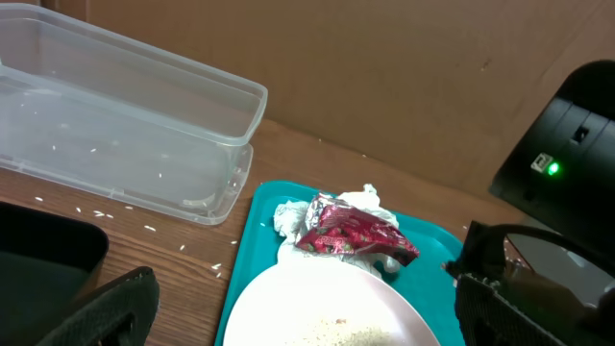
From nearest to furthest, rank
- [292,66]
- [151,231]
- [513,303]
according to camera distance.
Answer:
1. [513,303]
2. [151,231]
3. [292,66]

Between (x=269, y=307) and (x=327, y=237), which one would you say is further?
(x=327, y=237)

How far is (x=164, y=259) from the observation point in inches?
10.87

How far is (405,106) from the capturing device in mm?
575

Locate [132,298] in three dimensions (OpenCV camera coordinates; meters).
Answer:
(-0.047, 0.033, 0.082)

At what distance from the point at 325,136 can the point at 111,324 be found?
564mm

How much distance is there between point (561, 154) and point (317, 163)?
0.42m

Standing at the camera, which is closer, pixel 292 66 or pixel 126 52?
pixel 126 52

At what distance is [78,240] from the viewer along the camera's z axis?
22.8 cm

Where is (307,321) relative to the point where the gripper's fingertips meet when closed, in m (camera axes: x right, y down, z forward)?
(0.000, 0.089, 0.163)

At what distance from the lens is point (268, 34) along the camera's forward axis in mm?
538

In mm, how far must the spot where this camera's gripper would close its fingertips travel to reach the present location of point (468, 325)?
48

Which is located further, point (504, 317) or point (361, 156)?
point (361, 156)

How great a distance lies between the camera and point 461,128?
1.920 feet

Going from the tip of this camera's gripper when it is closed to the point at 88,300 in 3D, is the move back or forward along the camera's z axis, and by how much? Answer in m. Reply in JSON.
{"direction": "back", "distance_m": 0.026}

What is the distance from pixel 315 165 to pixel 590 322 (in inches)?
15.99

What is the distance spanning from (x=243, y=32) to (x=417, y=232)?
0.44 metres

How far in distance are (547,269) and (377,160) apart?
324 mm

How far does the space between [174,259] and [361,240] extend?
185 millimetres

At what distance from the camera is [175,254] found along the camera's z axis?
284mm

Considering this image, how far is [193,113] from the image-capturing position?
0.43 metres

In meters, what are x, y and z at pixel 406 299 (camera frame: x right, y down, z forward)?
(0.105, 0.134, 0.333)

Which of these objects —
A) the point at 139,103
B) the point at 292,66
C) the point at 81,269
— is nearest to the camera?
the point at 81,269

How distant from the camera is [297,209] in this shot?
37.0 centimetres

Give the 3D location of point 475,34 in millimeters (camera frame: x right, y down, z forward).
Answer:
(271, -229, 505)

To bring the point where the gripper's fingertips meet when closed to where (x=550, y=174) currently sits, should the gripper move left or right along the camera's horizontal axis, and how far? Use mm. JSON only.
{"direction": "right", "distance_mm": 97}

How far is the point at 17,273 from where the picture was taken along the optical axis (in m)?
0.22
